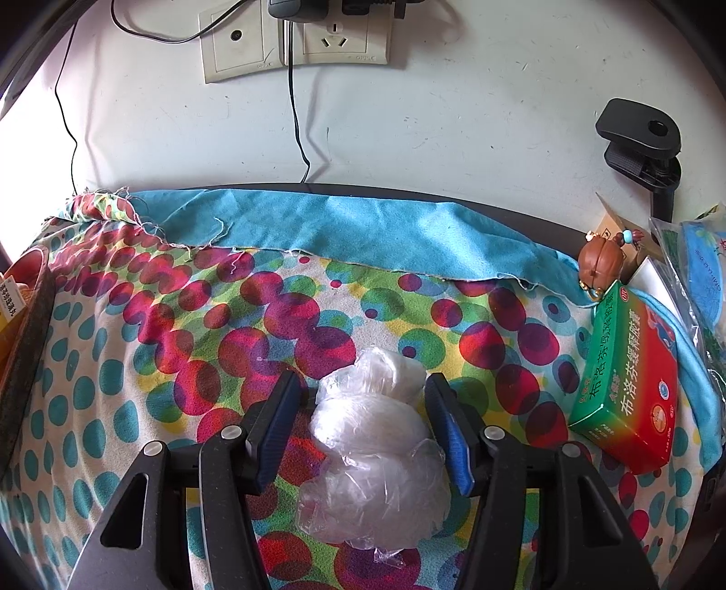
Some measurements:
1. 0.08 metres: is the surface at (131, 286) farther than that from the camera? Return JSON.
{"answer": true}
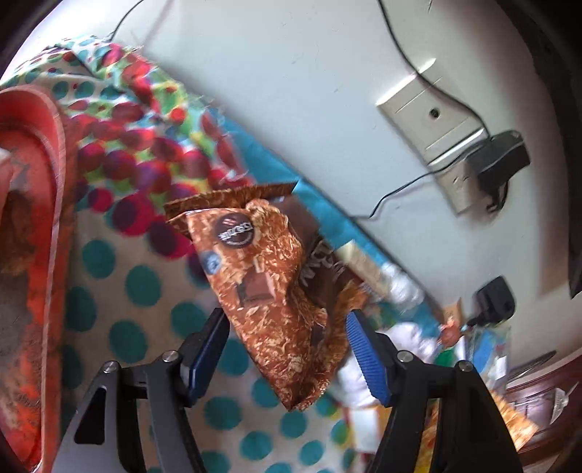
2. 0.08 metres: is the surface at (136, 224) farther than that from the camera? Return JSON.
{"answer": true}
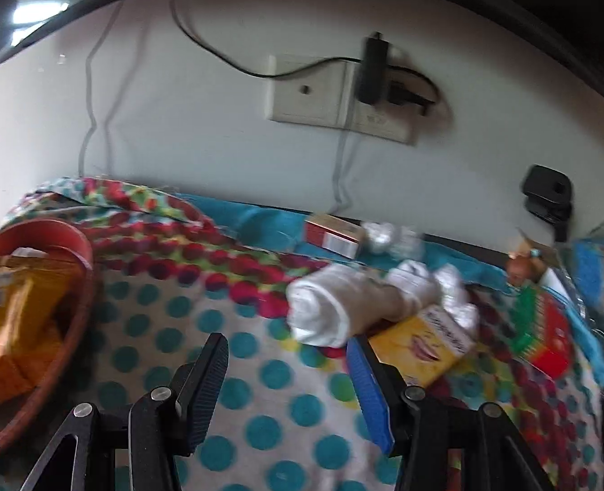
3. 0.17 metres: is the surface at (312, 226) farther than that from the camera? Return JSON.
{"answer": true}
